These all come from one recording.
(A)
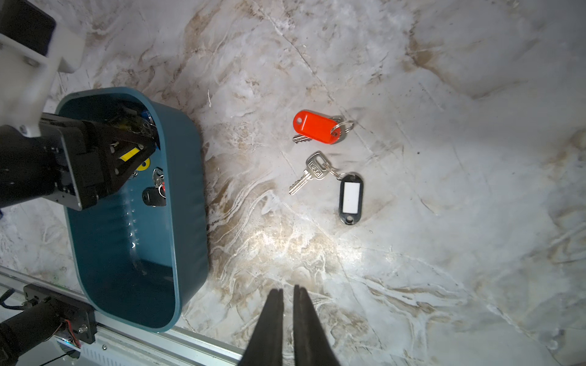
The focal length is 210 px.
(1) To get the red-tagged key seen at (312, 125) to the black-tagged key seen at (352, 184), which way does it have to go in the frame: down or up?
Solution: Down
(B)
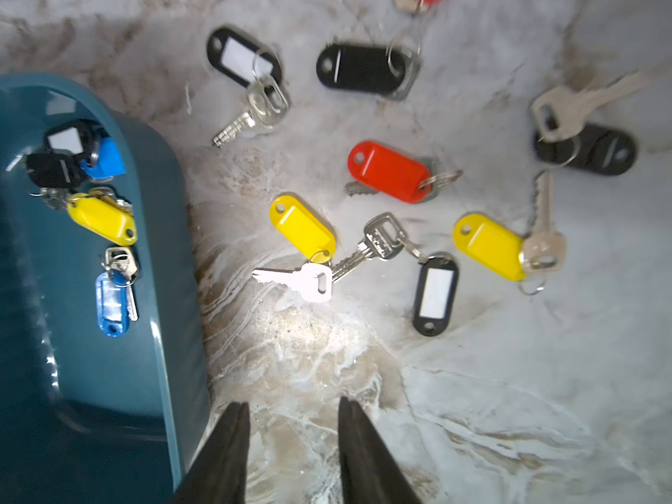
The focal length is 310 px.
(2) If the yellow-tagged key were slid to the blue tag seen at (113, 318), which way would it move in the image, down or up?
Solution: Down
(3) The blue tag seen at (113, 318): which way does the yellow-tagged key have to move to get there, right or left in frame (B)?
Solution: Left
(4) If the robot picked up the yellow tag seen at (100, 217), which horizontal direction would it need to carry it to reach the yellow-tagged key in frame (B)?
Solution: Right
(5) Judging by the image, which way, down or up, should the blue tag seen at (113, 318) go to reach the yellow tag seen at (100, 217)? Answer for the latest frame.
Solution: Up
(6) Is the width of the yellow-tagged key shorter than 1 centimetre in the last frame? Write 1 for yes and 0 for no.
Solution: 0
